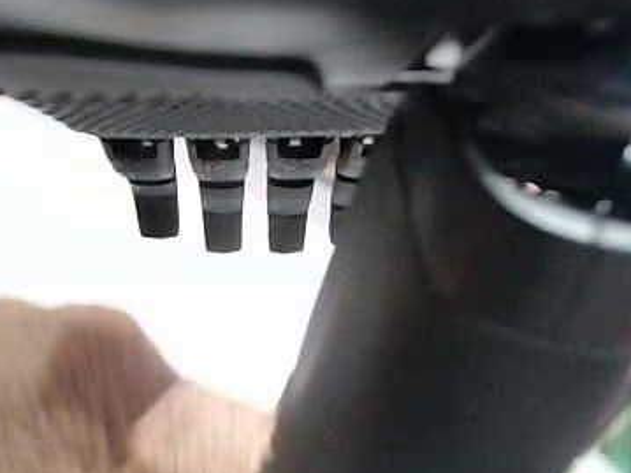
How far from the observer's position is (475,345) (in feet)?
0.199

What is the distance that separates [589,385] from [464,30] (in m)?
0.041

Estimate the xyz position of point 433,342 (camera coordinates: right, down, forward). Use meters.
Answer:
(0.013, 0.012, 0.062)

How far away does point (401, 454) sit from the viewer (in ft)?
0.231

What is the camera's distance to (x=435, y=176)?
5.8cm

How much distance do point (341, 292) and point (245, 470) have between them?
10.6cm

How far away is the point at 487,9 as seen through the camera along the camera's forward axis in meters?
0.052

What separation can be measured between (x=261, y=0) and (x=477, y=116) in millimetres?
25

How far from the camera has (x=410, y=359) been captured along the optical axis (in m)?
0.064

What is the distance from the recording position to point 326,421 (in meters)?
0.073

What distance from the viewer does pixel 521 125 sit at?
2.29 inches

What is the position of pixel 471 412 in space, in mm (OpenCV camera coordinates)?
(19, 21, 66)

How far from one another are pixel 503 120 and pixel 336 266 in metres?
0.027

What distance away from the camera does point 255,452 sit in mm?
156

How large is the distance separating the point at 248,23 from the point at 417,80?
1.9cm

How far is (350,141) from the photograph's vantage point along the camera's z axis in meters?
0.107

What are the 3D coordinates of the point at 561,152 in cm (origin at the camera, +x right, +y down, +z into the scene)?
(2.5, -0.9, 5.9)
